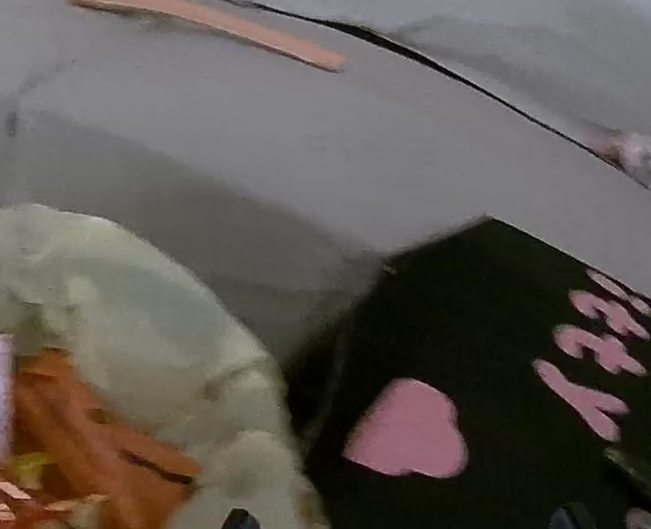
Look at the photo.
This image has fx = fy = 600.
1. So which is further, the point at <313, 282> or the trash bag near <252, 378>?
point at <313, 282>
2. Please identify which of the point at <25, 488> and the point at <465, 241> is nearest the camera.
point at <25, 488>
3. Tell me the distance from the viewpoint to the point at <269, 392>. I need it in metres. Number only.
0.272
